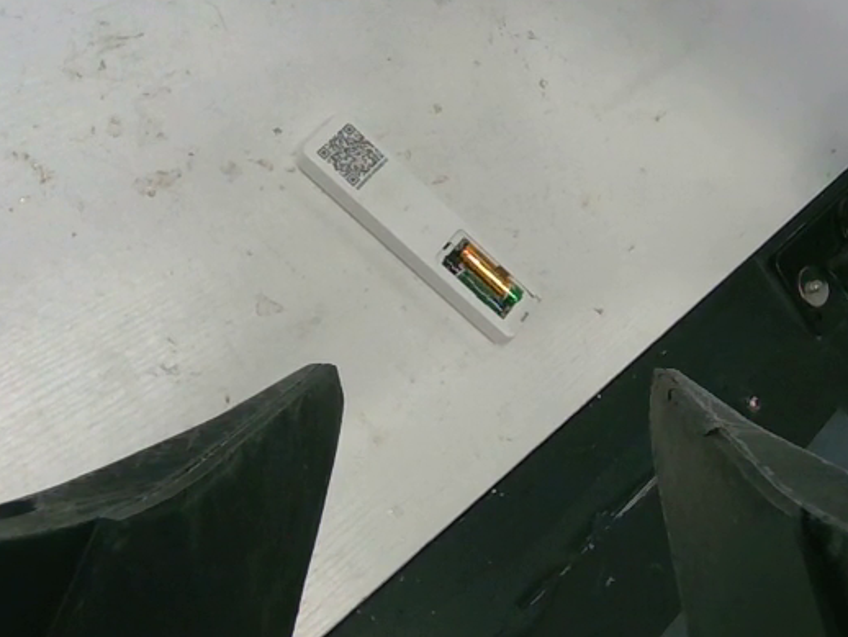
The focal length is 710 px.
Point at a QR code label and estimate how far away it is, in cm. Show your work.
Location: (351, 154)
Edges: (333, 138), (371, 174)
Span in pixels = sqrt((371 - 333)**2 + (174 - 138)**2) = 52 px
Actual span ~ 2.7 cm
Depth = focal length * actual span / span in pixels = 710 * 2.7 / 52 = 36.9 cm
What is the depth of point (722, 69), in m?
0.532
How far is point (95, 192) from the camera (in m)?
0.332
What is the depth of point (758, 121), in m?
0.537
